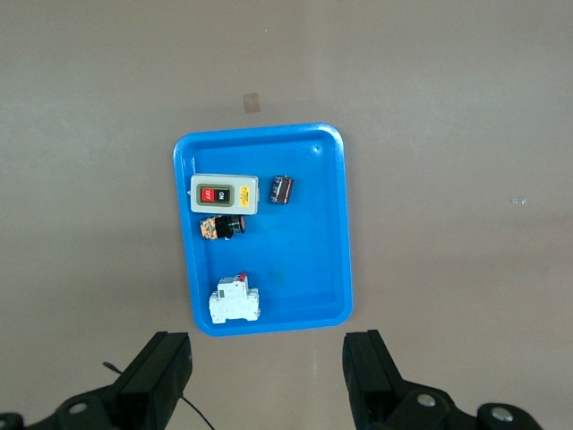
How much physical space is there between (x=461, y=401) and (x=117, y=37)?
0.860m

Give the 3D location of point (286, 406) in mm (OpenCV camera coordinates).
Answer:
(-4, 342, 631)

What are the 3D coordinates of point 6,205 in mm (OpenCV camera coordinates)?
(-462, -22, 562)

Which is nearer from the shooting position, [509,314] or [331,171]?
[331,171]

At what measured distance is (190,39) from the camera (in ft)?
1.749

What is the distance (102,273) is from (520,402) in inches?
31.18

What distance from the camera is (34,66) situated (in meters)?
0.532

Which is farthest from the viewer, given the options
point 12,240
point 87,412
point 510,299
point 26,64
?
point 510,299

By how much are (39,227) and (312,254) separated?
45.4cm

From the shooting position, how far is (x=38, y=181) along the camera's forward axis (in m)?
0.558

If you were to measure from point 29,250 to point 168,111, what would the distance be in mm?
331

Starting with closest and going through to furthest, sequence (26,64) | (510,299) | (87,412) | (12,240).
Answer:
(87,412) → (26,64) → (12,240) → (510,299)

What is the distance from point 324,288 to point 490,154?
0.356 meters

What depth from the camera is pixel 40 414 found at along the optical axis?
2.029 ft

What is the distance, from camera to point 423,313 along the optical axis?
24.08 inches

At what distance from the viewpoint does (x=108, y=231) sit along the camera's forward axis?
573 millimetres

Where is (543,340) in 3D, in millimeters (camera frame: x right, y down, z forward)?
(463, 222, 626)

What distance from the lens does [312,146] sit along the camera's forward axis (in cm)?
56.1

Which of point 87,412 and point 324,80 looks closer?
point 87,412

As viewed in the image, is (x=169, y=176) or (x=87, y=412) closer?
(x=87, y=412)

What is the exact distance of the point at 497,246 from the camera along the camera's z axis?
0.597m

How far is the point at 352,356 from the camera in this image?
16.6 centimetres

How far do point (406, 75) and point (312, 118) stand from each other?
0.544 ft
